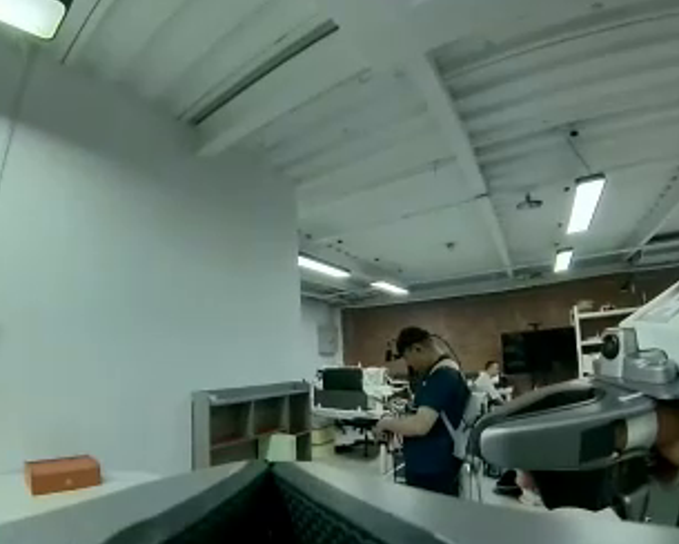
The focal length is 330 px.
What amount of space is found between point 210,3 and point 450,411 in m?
2.195

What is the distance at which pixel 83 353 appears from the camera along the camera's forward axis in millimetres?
1083

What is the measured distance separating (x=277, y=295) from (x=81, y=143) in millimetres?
1508

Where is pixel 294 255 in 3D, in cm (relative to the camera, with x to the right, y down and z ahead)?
(-33.2, -13.0, 253.7)

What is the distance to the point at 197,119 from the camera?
1800mm

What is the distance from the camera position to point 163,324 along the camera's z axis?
1458mm

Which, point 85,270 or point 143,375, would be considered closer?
point 85,270

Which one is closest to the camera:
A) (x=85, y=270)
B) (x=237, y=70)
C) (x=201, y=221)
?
(x=85, y=270)

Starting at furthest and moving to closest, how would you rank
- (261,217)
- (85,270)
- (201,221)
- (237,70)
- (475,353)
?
(475,353) → (261,217) → (201,221) → (237,70) → (85,270)

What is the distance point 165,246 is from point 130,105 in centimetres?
79.3

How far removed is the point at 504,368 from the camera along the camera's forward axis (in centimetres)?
537.6

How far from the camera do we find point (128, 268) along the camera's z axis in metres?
1.335

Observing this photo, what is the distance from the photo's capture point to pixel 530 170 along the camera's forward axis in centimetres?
267.3

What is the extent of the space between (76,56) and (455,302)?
584.7cm

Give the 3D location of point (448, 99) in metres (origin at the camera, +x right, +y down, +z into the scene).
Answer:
(0.579, -0.877, 1.663)

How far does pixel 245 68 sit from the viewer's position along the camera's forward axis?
1.508m

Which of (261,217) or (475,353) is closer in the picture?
(261,217)

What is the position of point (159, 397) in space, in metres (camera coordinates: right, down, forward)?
(-0.836, 0.597, 1.357)

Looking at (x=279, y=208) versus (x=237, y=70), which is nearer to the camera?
(x=237, y=70)

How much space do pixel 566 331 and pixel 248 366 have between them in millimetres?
5366

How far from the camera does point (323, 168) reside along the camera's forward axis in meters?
2.567

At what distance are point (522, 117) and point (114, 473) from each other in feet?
9.472

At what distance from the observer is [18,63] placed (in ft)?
3.113
